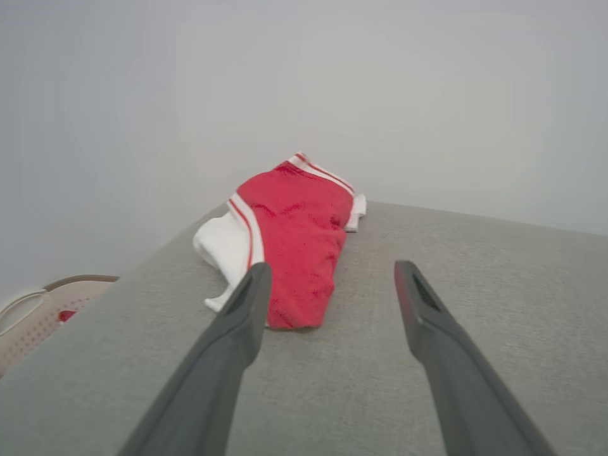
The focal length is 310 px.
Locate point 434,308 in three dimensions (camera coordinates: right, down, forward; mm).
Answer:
(35, 22, 81)

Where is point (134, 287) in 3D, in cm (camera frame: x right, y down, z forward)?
(-17.6, 6.3, 34.5)

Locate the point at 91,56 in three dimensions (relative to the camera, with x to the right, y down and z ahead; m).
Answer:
(-0.413, -0.335, 0.624)

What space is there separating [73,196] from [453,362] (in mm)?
819

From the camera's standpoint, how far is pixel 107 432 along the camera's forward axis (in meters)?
0.217

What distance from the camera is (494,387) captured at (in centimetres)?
5.7

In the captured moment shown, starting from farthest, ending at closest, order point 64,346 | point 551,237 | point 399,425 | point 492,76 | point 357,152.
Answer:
1. point 357,152
2. point 492,76
3. point 551,237
4. point 64,346
5. point 399,425

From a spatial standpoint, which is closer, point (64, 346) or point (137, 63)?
point (64, 346)

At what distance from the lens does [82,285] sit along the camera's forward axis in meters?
0.723

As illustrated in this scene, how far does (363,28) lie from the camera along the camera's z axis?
50.0 cm

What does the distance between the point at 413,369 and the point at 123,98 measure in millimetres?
757

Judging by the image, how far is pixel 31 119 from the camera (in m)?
0.581

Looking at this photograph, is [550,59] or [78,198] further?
[78,198]

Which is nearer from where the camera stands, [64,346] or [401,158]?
[64,346]

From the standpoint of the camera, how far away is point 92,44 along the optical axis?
620mm

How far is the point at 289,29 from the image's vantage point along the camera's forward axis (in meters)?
0.535

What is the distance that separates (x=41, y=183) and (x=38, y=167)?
1.26 inches

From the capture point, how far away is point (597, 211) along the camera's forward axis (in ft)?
1.728

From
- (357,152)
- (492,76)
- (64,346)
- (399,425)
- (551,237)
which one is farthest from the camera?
(357,152)

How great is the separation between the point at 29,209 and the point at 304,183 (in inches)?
22.78

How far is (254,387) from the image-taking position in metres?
0.230

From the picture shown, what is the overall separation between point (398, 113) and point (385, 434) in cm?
50.7

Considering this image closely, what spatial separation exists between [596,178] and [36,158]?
3.388ft
